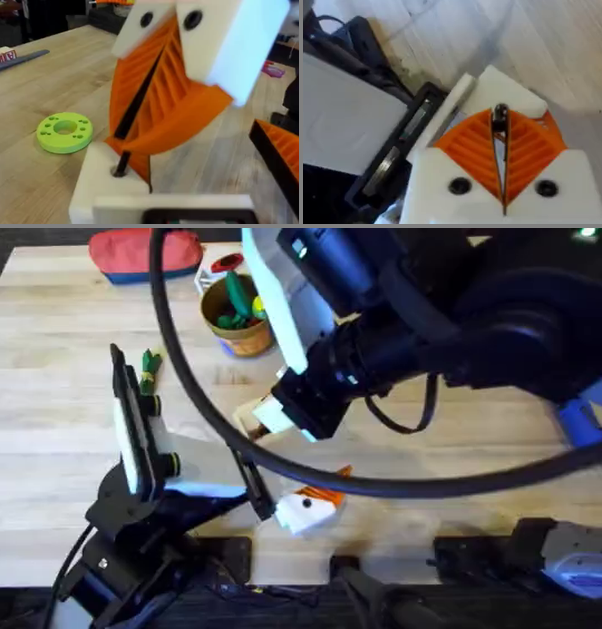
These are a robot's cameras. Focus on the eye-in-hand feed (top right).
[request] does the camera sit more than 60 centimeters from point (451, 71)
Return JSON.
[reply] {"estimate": false}
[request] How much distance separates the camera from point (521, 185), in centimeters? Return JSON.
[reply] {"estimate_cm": 14.0}
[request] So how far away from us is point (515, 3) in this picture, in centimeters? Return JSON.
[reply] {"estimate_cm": 38.4}
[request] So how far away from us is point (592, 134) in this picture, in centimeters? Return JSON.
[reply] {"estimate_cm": 34.9}
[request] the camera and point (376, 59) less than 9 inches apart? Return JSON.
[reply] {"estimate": false}
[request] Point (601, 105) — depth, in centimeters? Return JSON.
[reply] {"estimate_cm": 34.5}
